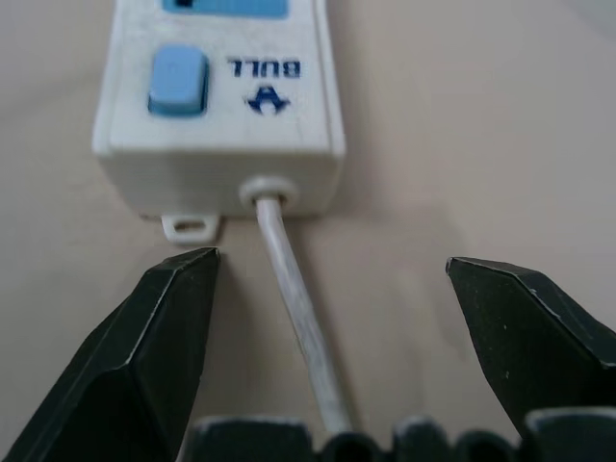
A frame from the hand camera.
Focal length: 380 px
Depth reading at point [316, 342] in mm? 94 mm
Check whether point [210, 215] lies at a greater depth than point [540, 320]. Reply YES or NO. YES
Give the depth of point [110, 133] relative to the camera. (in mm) 85 mm
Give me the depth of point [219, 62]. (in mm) 97 mm
